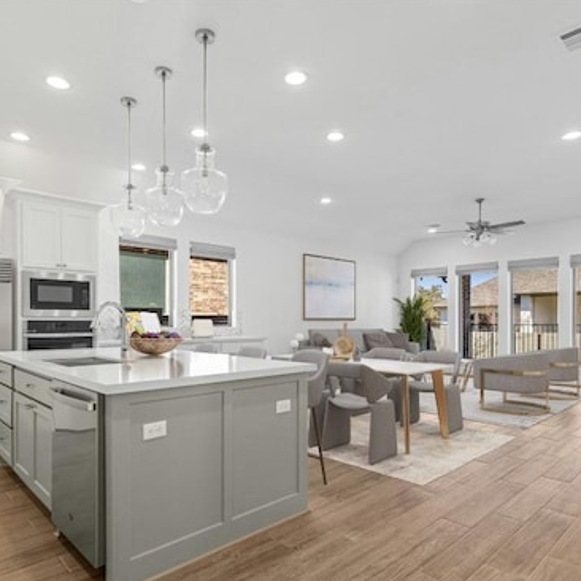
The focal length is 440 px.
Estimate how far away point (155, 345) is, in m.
2.982
